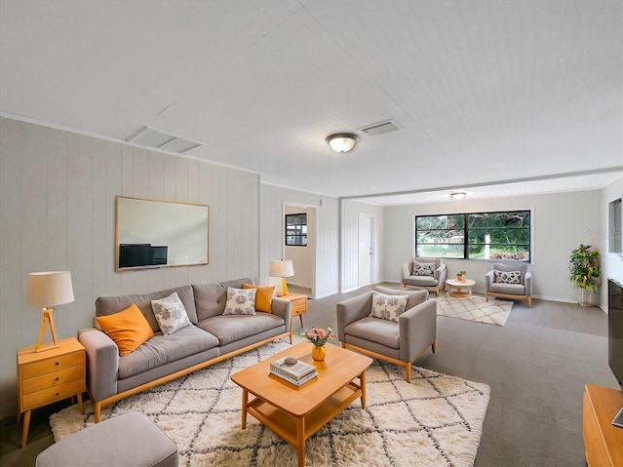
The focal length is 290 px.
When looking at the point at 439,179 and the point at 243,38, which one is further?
the point at 439,179

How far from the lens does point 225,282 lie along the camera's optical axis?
157 inches

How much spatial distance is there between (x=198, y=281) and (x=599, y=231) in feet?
24.5

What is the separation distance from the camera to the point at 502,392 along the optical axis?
2.67m

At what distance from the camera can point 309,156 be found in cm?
358

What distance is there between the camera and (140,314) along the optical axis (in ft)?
9.46

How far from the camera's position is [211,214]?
13.0 feet

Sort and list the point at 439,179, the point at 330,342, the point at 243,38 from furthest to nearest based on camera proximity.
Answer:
the point at 439,179, the point at 330,342, the point at 243,38

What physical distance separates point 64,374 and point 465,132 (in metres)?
4.04

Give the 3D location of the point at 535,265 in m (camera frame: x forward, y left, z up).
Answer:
(6.50, -5.05, -0.72)

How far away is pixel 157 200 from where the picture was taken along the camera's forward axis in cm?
340

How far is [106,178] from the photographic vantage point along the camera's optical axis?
9.84 feet

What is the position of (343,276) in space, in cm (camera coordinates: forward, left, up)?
(706, -78, -105)

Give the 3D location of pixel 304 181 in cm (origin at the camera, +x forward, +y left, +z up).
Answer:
(517, 13, 93)

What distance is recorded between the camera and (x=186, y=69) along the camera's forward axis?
179 centimetres

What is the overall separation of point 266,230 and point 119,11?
3970 mm

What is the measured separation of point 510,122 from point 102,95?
131 inches

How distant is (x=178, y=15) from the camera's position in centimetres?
134

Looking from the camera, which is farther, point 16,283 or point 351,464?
point 16,283

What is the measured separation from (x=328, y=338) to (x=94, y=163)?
2.88 metres

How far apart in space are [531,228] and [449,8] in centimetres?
695

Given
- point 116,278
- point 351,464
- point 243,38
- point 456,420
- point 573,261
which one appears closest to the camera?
point 243,38

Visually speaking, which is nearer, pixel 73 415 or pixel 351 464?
pixel 351 464
